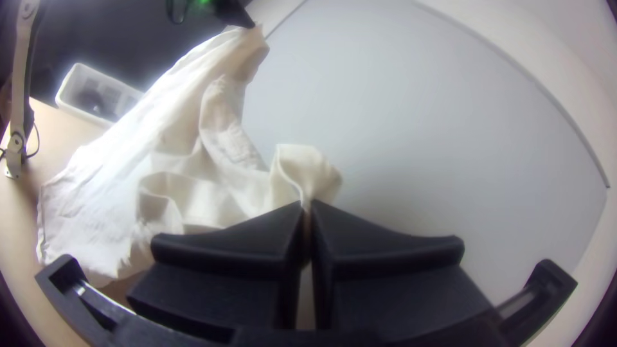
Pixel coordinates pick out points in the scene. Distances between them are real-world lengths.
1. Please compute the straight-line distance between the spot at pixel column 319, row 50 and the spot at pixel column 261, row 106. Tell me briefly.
It's about 36.2 cm.
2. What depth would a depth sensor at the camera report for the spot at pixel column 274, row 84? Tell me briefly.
Its depth is about 97.6 cm.
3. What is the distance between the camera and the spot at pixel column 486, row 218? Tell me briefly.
Around 47.7 cm.
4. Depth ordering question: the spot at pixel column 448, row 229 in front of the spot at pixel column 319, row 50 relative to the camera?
yes
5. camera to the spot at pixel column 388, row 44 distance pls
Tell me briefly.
The depth is 78.1 cm.
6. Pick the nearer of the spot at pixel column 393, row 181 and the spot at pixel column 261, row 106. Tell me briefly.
Should be the spot at pixel column 393, row 181.
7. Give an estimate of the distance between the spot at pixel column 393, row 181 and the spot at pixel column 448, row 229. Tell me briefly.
About 23.6 cm.
